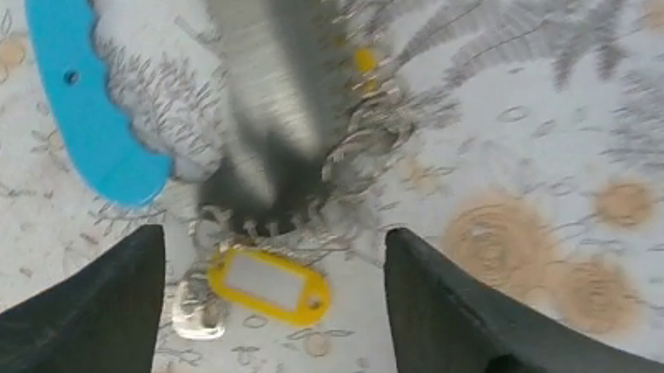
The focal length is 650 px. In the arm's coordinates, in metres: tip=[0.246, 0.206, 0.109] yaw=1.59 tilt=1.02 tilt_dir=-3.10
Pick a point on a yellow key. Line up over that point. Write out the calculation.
Yellow key: at (276, 288)
Going straight down, the gripper lands at: (287, 251)
Error right in the picture ~ -0.003 m
Error up in the picture ~ -0.014 m
Picture right, in the arm's axes = (cos(yaw), sin(yaw)) = (cos(1.59), sin(1.59)) = (-0.019, 1.000)
Picture up, in the arm's axes = (-sin(yaw), cos(yaw)) = (-1.000, -0.019)
Move = error right * picture right + error up * picture up = -0.003 * (-0.019, 1.000) + (-0.014) * (-1.000, -0.019) = (0.014, -0.003) m
Goal = tip + move = (0.246, 0.206) + (0.014, -0.003) = (0.260, 0.203) m
Distance to move = sqrt(0.014**2 + (-0.003)**2) = 0.014 m
Already lined up (within 0.02 m)? 0.014 < 0.02, so yes
